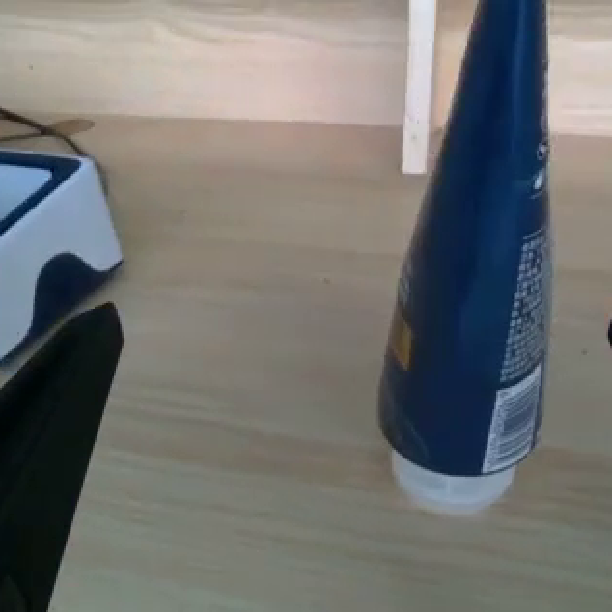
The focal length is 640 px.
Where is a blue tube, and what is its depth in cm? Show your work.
Pixel: (475, 290)
Endpoints: (409, 249), (552, 262)
Size in pixels = sqrt((552 - 409)**2 + (262 - 249)**2) = 144 px
Real size ~ 3.6 cm
Depth = focal length * real size / size in pixels = 640 * 3.6 / 144 = 16.0 cm
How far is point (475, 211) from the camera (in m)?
0.143
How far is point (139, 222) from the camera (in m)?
0.436
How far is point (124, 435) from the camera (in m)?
0.276
